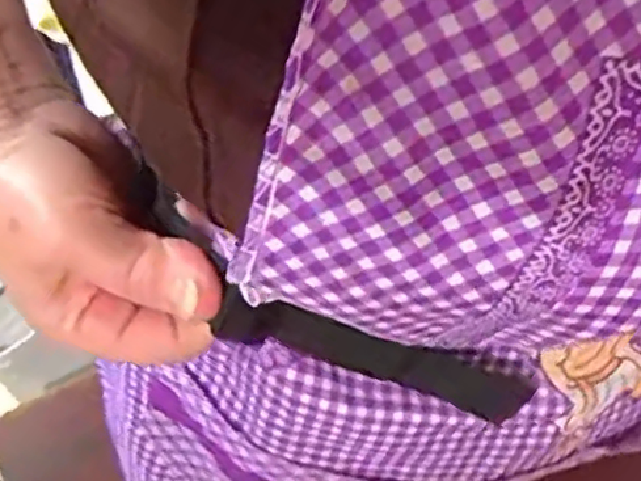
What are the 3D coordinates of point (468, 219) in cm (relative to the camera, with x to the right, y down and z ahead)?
(3.1, -0.4, 16.9)

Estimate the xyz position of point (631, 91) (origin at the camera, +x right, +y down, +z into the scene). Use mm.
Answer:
(57, -27, 152)

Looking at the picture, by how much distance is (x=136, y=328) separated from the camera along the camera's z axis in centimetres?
26.8

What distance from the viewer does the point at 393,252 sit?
17.5 cm

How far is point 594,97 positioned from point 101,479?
677 millimetres

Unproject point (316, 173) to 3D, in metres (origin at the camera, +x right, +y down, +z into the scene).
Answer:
(-0.001, -0.013, 0.164)

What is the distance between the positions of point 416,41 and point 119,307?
0.524 feet

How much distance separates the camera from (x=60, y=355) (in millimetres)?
860

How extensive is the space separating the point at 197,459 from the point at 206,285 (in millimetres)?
181

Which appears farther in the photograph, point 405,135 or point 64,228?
point 64,228

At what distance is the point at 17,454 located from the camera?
2.346 ft

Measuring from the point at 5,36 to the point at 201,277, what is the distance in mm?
116

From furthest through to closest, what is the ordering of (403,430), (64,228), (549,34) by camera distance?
(403,430)
(64,228)
(549,34)

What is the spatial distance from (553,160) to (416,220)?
30mm

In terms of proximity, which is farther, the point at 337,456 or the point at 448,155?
the point at 337,456

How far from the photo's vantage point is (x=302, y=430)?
31.3cm

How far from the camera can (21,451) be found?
0.717 metres

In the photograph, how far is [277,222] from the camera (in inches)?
6.82

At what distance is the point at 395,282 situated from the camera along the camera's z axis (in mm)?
183

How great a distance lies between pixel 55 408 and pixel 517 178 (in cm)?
66.9

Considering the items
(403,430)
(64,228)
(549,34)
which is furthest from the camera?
(403,430)

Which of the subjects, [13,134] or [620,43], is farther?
[13,134]

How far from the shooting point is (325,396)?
0.975 feet
